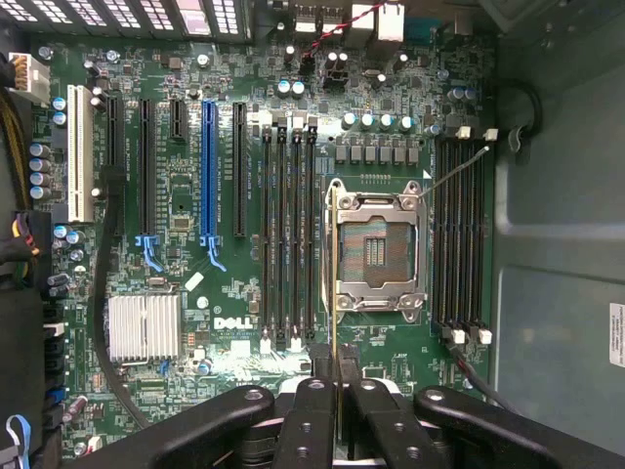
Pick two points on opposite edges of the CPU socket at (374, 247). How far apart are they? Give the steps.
Real size ≈ 8.3 cm
Endpoints: (373, 311), (376, 194)
Size in pixels = √((376 − 373)² + (311 − 194)²) = 117 px
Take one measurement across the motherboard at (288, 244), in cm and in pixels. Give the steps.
Real size ≈ 30.2 cm
Endpoints: (53, 246), (490, 244)
Size in pixels = √((490 − 53)² + (246 − 244)²) = 437 px
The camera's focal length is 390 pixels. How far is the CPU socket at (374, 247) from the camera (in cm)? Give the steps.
Distance = focal length × real size / size in pixels = 390 × 8.3 / 117 = 27.7 cm
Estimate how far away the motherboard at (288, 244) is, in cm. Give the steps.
Distance = focal length × real size / size in pixels = 390 × 30.2 / 437 = 27.0 cm
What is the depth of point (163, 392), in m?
0.27
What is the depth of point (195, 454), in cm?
8.3
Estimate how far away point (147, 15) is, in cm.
22.9
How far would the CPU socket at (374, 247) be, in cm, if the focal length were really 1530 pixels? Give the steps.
Distance = focal length × real size / size in pixels = 1530 × 8.3 / 117 = 108.5 cm
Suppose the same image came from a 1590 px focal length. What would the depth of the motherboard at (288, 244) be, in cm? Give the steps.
Distance = focal length × real size / size in pixels = 1590 × 30.2 / 437 = 109.9 cm
